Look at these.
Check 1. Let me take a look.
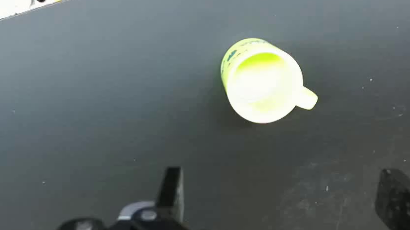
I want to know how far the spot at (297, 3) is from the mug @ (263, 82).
4.4 inches
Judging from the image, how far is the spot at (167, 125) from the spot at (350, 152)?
11.1 inches
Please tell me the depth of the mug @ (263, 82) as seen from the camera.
18.4 inches
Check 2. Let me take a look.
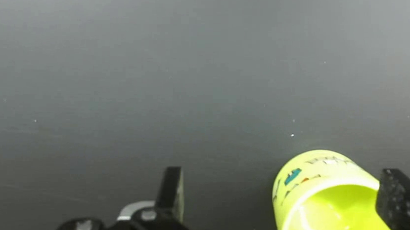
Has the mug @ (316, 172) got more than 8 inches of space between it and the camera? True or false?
True
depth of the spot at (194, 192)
13.2 inches
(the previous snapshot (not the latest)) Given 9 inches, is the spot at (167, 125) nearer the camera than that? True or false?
False
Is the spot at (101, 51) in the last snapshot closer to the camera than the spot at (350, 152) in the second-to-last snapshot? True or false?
True
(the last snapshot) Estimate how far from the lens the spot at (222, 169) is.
13.0 inches
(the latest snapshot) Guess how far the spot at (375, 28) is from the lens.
11.9 inches
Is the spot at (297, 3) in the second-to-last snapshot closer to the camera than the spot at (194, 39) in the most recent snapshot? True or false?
False
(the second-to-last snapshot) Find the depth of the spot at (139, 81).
19.6 inches
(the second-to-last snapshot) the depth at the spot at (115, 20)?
18.5 inches
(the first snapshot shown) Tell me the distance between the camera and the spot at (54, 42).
18.7 inches
